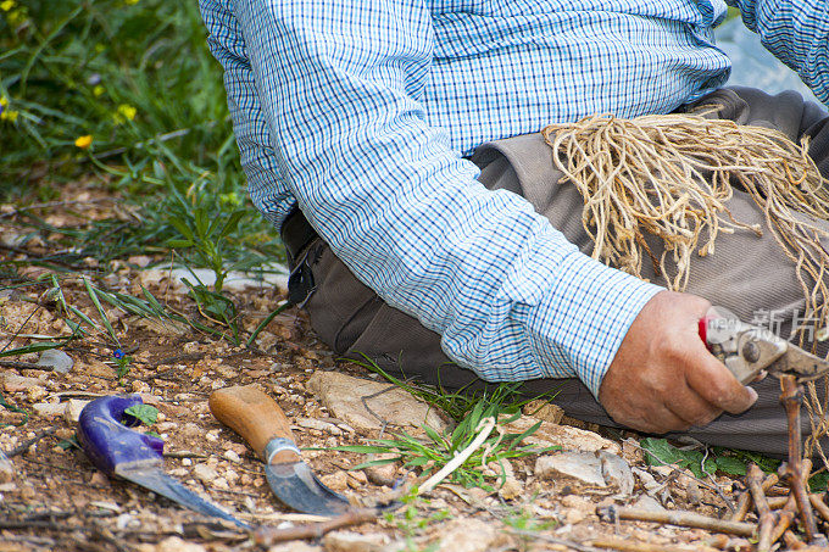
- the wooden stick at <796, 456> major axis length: 141 millimetres.
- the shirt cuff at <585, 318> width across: 104 millimetres.
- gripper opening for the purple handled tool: 43 millimetres.
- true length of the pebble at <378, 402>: 145 millimetres.
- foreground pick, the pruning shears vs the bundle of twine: The pruning shears.
